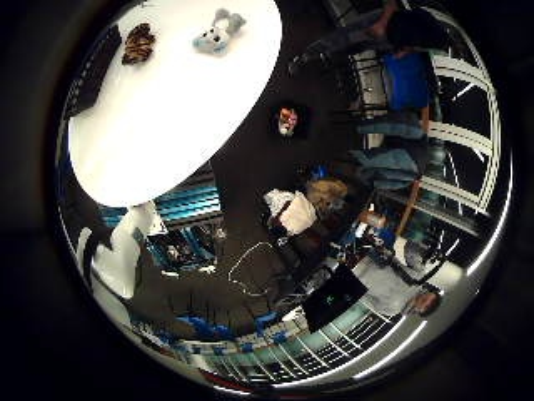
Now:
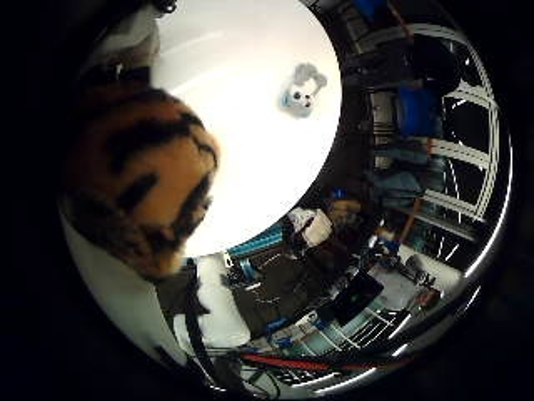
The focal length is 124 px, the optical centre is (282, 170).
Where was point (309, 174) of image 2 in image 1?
[232, 116]
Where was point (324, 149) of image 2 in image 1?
[254, 88]
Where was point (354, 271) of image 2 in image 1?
[333, 264]
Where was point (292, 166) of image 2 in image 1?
[207, 104]
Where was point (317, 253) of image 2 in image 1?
[302, 242]
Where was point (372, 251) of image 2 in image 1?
[361, 241]
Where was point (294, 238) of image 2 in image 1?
[271, 222]
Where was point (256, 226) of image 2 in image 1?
[169, 176]
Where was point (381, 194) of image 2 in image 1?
[371, 176]
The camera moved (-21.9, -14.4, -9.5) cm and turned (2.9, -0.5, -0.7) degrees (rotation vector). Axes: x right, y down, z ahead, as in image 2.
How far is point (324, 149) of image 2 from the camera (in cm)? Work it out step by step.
Same point in image 1: (254, 88)
Lens distortion: too large to triangulate
Estimated depth ~ 41.6 cm
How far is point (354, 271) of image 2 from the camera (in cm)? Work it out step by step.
Same point in image 1: (333, 264)
Lens distortion: too large to triangulate
Estimated depth ~ 64.0 cm
